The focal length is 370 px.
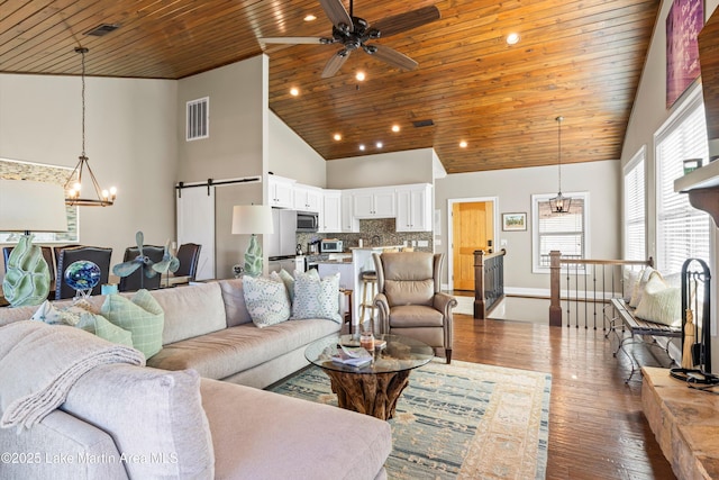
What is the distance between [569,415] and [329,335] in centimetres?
200

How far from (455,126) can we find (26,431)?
638 centimetres

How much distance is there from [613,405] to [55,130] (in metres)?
6.48

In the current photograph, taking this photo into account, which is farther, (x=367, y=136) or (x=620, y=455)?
(x=367, y=136)

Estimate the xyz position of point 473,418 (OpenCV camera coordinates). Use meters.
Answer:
(0.75, 1.17, 2.43)

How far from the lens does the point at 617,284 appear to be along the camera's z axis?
23.5 ft

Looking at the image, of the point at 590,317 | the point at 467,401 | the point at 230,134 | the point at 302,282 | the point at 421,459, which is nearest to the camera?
the point at 421,459

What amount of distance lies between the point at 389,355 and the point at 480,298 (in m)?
3.29

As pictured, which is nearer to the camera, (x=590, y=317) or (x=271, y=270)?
(x=271, y=270)

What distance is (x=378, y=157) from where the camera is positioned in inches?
297

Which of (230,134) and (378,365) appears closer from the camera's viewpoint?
(378,365)

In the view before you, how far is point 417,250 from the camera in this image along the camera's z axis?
278 inches

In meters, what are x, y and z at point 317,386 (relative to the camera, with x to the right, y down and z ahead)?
(-0.34, 1.17, 2.96)

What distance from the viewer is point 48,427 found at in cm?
98

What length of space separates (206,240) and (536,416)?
4.85 m

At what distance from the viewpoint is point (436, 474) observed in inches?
73.6

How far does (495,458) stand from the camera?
2.01m

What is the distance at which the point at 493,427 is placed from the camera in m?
2.31

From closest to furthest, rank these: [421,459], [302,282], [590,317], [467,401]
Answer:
[421,459], [467,401], [302,282], [590,317]

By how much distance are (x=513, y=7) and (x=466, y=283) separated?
6.05m

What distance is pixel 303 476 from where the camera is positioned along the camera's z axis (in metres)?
1.14

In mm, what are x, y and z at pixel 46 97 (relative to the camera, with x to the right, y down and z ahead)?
(-3846, -1754, 4535)

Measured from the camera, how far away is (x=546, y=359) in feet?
11.8
